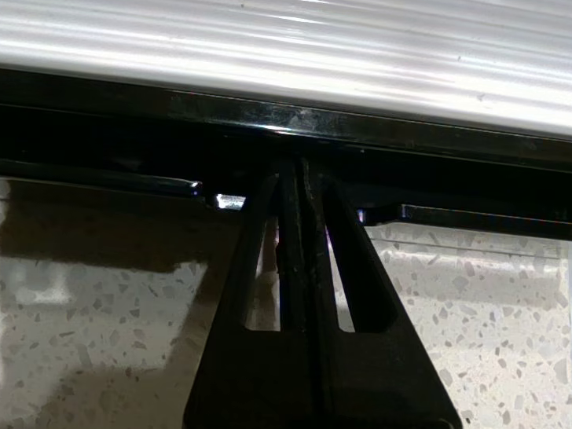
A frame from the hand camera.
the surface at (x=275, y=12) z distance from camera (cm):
11
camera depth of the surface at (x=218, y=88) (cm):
10
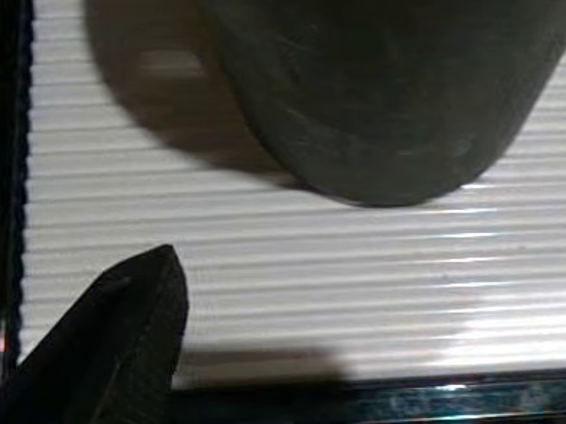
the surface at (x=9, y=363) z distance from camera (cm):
18
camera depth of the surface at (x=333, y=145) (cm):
16
